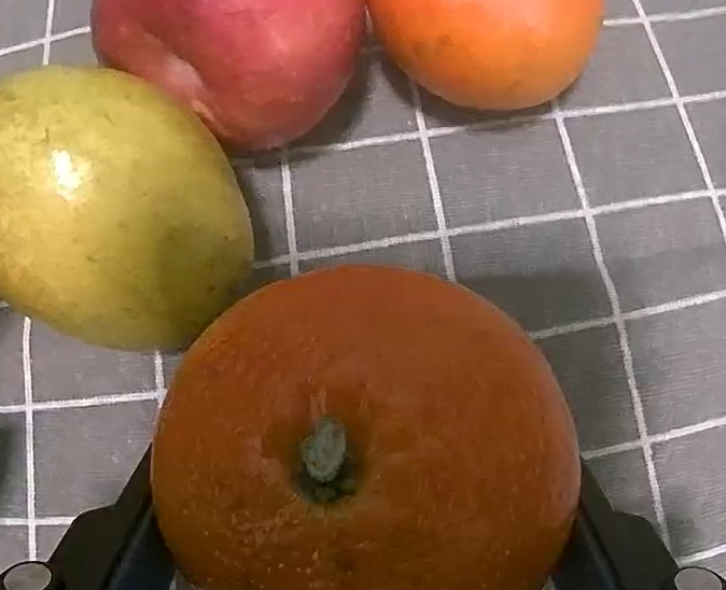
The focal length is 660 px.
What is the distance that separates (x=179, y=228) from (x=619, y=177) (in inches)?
4.75

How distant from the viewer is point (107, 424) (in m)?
0.166

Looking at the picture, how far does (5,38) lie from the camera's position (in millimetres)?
207

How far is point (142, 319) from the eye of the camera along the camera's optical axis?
0.137 meters

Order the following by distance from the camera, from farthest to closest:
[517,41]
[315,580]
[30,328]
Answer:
[30,328] → [517,41] → [315,580]

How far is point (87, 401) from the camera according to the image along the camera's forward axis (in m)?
0.168

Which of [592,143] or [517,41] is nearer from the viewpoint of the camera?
[517,41]

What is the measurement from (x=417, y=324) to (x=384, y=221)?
0.092 m

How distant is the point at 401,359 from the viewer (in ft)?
0.284

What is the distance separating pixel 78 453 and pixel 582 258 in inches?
5.68

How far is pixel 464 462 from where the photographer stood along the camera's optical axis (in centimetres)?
8.2

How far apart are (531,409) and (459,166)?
0.107 metres

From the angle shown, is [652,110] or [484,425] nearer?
[484,425]

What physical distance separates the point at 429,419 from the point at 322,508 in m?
0.018

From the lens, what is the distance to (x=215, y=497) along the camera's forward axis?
0.276 ft

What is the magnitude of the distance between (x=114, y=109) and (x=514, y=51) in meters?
0.092

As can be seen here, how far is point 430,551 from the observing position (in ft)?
0.259

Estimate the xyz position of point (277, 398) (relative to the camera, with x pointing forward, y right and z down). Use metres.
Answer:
(0.086, -0.011, 0.014)

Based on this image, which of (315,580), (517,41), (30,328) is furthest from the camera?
(30,328)

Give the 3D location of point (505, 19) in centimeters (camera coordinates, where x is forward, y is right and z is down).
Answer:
(14.4, 3.3, -6.4)

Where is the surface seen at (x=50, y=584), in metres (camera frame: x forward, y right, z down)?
(0.074, -0.041, 0.038)

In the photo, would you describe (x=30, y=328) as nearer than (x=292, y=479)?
No

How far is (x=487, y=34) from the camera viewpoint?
5.74 inches
